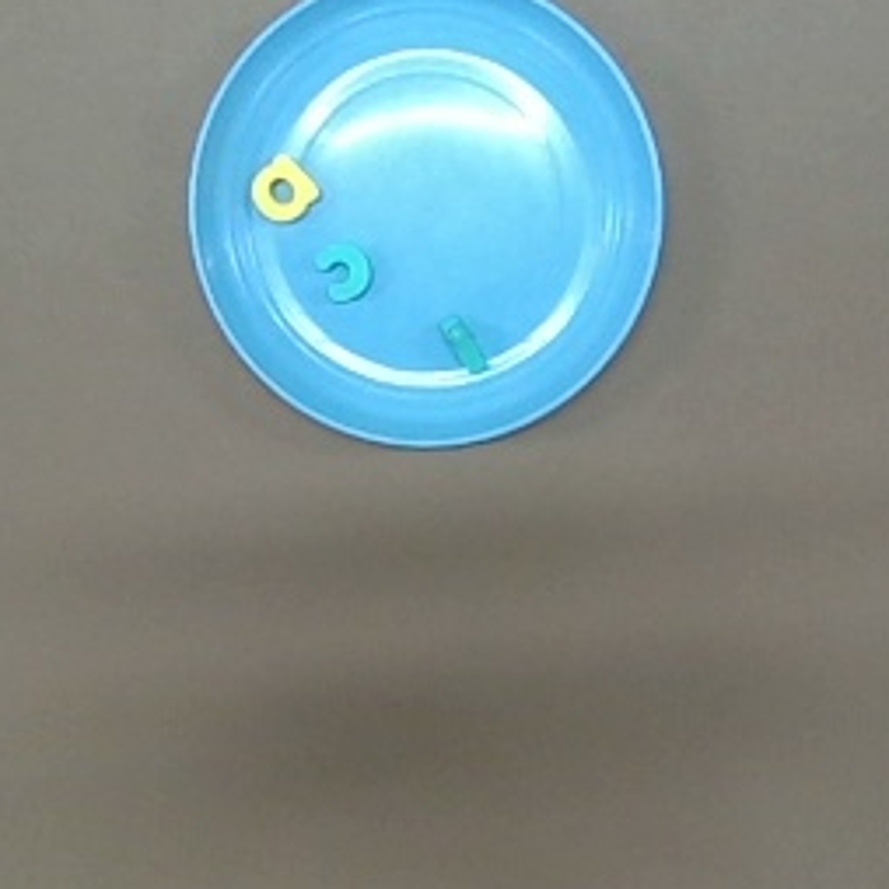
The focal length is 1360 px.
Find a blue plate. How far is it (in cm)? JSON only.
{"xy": [421, 197], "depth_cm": 58.3}
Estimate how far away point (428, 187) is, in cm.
58.2
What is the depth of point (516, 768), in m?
0.632
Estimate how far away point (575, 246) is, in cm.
58.3
